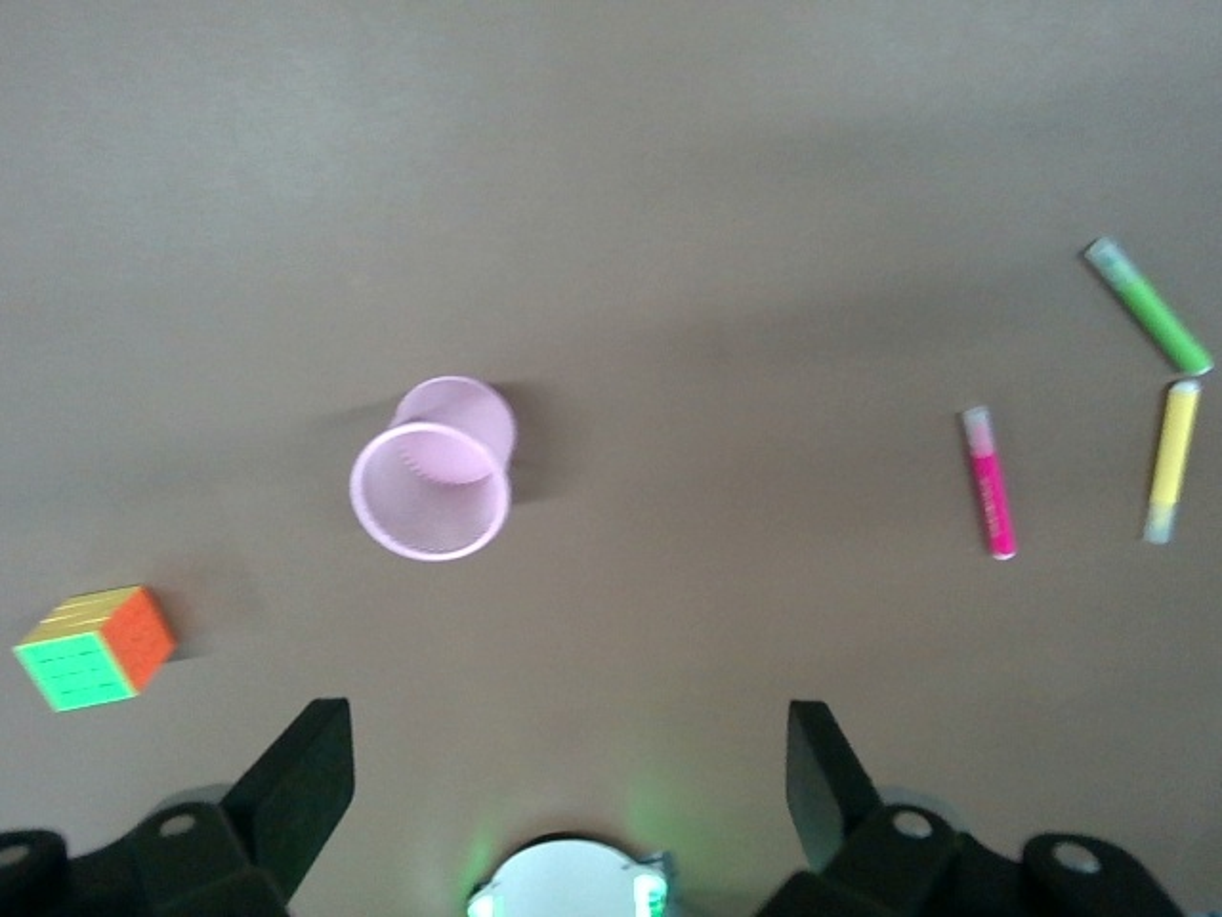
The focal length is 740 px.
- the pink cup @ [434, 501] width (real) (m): 0.090
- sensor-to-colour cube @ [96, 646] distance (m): 0.514
